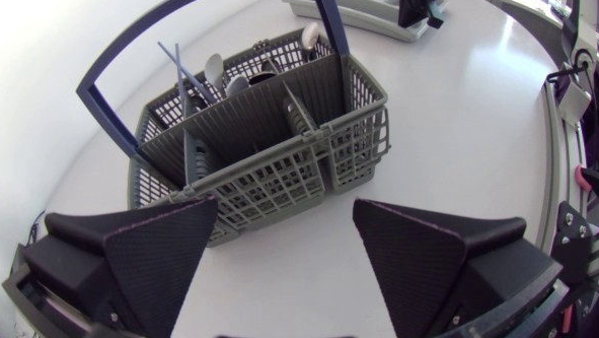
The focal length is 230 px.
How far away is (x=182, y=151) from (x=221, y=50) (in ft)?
1.332

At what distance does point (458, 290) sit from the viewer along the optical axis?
0.042m

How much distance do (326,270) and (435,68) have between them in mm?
345

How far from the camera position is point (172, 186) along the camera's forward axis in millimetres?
229

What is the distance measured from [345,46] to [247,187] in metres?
0.141

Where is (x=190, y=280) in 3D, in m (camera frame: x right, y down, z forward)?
(-0.044, 0.048, 0.080)

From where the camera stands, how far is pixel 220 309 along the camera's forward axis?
0.204m

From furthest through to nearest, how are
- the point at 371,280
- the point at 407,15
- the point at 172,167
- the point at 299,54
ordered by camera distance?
the point at 407,15 → the point at 299,54 → the point at 172,167 → the point at 371,280

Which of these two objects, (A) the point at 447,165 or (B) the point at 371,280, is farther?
(A) the point at 447,165

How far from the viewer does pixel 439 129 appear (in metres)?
0.255

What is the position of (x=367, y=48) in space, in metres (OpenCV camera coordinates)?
(0.129, -0.219, 0.369)

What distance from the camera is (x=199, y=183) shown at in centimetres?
14.6

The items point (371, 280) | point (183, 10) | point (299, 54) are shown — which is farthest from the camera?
point (183, 10)

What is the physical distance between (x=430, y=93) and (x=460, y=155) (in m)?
0.109

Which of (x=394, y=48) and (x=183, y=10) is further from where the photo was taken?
(x=183, y=10)

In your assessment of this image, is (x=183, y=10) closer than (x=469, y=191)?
No

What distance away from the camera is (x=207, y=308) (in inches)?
8.11

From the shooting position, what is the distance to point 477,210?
19.5 cm

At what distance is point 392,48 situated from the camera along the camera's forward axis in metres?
0.356

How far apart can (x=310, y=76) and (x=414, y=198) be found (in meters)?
0.164

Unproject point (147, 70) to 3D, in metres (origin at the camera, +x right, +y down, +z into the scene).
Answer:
(-0.448, -0.282, 0.524)

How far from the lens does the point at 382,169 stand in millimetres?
250

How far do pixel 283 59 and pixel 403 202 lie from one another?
215 millimetres
